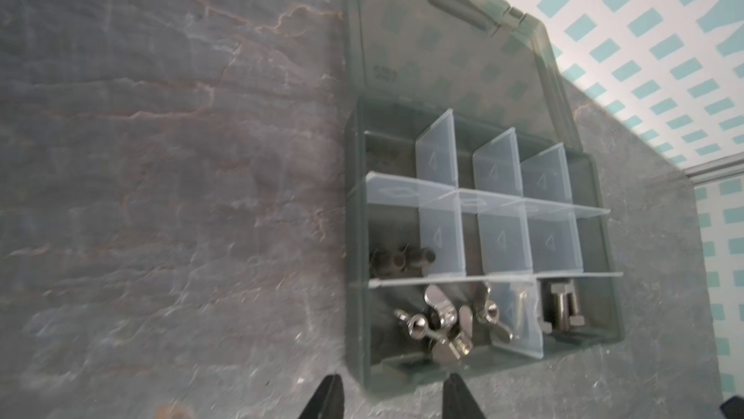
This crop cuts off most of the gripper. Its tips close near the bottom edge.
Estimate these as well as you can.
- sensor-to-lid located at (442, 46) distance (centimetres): 32.0
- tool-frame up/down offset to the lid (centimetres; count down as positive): -11.7
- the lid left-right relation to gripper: right
